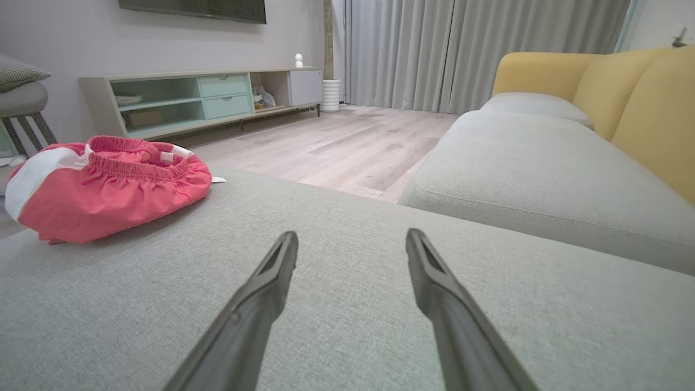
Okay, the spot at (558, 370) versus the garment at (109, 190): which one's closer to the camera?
That's the spot at (558, 370).

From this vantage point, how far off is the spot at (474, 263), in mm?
Estimated at 265 mm.

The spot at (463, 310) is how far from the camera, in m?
Roughly 0.068 m from the viewpoint.

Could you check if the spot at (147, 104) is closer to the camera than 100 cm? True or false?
False

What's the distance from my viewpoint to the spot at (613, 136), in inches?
44.7 in.

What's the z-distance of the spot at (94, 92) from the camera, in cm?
It's about 149.7 cm away.

